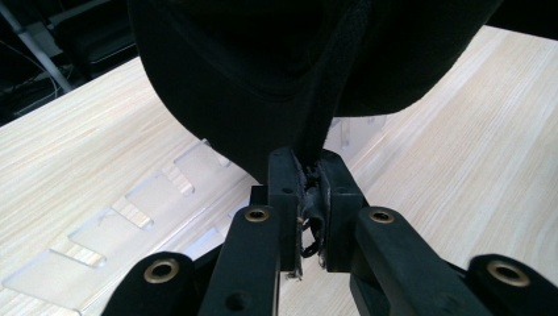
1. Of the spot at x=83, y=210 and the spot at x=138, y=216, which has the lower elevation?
The spot at x=83, y=210.
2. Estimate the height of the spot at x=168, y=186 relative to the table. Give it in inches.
2.2 inches.
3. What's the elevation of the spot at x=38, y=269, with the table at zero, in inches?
2.5 inches.
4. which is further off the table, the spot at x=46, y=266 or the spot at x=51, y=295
The spot at x=46, y=266.
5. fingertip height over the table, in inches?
4.8 inches.
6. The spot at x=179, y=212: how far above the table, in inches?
0.9 inches.
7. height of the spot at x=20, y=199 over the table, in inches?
0.0 inches.
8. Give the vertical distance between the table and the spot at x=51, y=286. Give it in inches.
1.7 inches.
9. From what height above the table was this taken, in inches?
8.5 inches.
